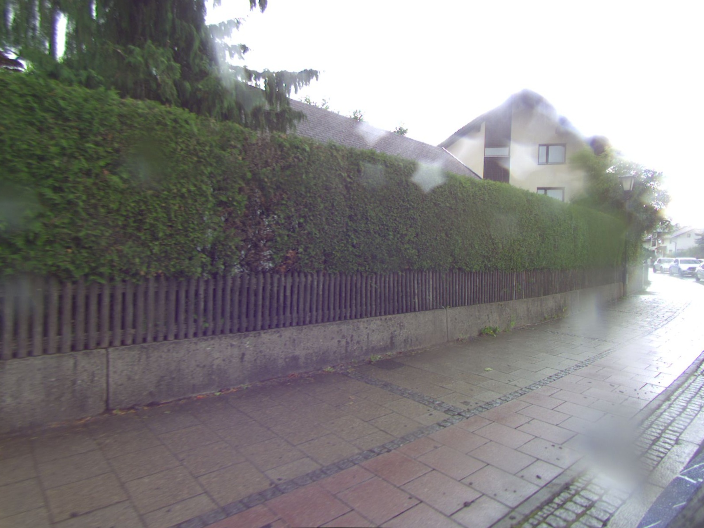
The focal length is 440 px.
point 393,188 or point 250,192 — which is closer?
point 250,192

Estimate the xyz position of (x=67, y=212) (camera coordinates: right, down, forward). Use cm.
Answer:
(-215, -37, 324)

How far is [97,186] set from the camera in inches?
132

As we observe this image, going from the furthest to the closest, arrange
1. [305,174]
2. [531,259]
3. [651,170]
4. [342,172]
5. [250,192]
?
1. [651,170]
2. [531,259]
3. [342,172]
4. [305,174]
5. [250,192]

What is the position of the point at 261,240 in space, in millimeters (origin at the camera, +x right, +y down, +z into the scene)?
(-979, -240, 4667)

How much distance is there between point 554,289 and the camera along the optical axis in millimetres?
9978

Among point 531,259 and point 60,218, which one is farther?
point 531,259

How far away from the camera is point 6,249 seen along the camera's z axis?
304cm

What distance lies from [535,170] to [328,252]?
96.7 feet

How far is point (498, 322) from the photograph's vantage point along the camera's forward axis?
306 inches

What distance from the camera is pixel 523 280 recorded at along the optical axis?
867 centimetres

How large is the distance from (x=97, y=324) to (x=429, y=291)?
4.55 metres

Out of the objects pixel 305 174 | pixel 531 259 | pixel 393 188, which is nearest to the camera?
pixel 305 174

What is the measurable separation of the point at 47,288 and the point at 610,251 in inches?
561

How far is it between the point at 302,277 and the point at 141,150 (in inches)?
80.9

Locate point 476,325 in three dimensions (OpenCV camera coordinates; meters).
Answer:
(2.06, 0.98, 7.29)

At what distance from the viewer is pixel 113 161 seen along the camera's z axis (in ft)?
11.4

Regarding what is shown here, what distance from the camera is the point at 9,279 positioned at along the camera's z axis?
3.08 m

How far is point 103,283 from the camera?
11.5 ft

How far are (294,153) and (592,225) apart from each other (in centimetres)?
1012

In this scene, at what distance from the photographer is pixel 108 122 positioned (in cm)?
340

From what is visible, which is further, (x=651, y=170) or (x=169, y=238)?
(x=651, y=170)

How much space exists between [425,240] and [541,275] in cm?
427
